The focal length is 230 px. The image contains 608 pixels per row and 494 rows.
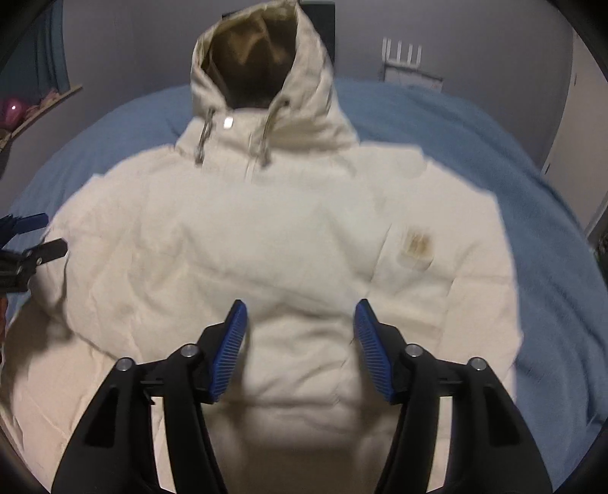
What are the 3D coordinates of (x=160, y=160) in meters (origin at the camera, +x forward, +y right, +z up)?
(0.270, -0.199, 0.123)

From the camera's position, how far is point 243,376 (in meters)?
0.111

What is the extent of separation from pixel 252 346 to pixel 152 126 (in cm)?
57.2

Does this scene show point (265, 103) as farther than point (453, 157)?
Yes

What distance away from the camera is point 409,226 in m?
0.163

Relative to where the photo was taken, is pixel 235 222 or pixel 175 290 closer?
pixel 175 290

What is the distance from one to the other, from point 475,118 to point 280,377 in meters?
0.649

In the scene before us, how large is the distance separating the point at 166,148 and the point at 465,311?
41.2cm

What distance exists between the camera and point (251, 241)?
0.150 metres

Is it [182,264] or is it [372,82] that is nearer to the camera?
[182,264]

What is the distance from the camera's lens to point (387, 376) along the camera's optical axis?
6.8 centimetres

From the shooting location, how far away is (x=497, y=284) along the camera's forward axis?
5.05 inches

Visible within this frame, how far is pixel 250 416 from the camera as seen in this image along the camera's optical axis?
101 millimetres

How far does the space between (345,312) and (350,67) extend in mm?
1642

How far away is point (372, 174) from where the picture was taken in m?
0.225

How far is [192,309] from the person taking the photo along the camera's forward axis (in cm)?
13.1

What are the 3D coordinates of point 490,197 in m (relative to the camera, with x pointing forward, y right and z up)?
(0.209, 0.221, 0.061)

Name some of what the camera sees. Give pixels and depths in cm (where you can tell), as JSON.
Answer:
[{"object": "cream hooded jacket", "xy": [266, 235]}, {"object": "blue bed", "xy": [475, 125], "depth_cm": 36.5}]
